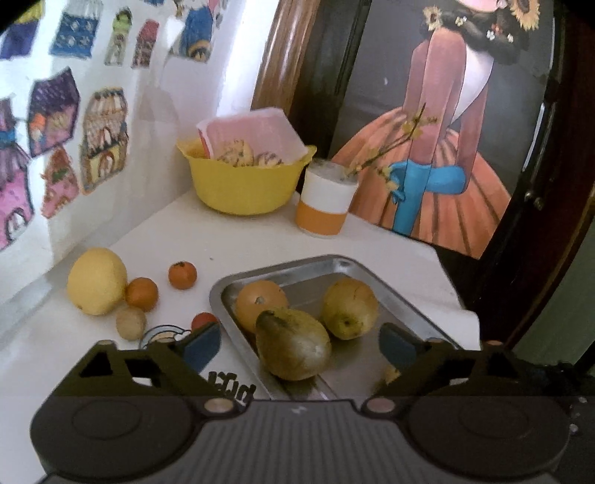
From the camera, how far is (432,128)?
2.037 ft

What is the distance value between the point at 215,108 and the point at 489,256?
917 mm

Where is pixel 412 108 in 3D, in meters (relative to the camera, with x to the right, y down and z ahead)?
(0.298, -0.392, 0.606)

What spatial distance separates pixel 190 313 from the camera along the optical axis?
235 mm

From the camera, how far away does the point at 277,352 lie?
0.173 meters

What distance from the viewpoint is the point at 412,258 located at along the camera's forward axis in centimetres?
45.1

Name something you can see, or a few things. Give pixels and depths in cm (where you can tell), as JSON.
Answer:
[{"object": "small red fruit", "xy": [203, 319]}, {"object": "yellow bowl", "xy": [245, 185], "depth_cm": 35.7}, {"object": "kiwi", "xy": [130, 323], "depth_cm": 18.2}, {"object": "steel tray", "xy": [335, 262], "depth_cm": 35.1}, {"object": "yellow-green pear", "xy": [350, 303], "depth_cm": 23.5}, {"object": "large lemon", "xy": [97, 281], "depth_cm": 17.7}]

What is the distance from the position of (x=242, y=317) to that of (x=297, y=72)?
450mm

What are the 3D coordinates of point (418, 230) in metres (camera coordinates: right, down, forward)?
(0.358, -0.083, 0.774)

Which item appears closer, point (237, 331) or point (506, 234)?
point (237, 331)

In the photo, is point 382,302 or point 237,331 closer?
point 237,331

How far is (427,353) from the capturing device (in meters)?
0.086

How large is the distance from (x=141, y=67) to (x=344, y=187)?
315mm

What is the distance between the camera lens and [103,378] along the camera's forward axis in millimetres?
59

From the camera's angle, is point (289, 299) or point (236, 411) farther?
point (289, 299)

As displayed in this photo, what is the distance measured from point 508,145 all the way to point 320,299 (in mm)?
768

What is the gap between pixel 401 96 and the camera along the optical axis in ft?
1.949

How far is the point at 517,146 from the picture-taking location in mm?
589
